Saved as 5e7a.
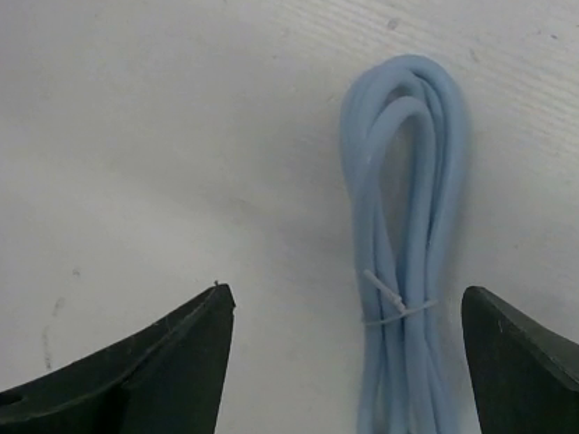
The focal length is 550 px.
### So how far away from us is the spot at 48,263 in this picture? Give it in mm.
288

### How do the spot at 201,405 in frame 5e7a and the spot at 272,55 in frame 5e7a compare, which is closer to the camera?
spot at 201,405 in frame 5e7a

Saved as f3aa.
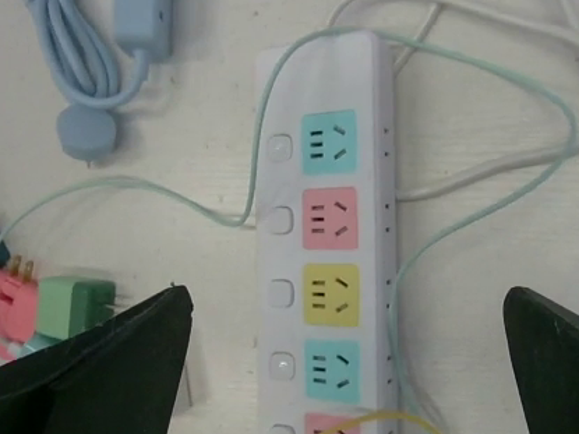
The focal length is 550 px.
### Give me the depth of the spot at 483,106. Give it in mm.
307

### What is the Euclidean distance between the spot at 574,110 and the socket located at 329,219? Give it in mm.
147

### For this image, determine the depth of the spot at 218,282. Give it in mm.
367

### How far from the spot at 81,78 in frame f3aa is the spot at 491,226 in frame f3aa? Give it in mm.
280

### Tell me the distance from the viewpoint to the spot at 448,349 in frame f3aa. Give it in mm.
308

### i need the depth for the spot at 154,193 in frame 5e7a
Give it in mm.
260

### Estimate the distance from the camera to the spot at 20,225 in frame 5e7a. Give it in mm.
291

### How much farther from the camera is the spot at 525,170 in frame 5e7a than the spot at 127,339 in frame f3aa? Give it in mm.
89

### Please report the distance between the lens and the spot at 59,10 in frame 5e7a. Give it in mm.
265

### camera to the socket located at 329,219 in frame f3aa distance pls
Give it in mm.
303

